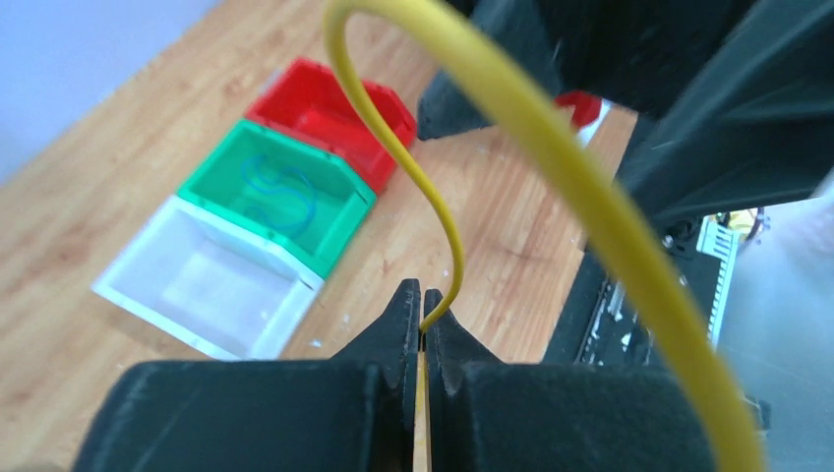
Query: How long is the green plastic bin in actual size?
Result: Around 18.4 centimetres, longest side.
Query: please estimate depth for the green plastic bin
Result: I'd say 55.1 centimetres.
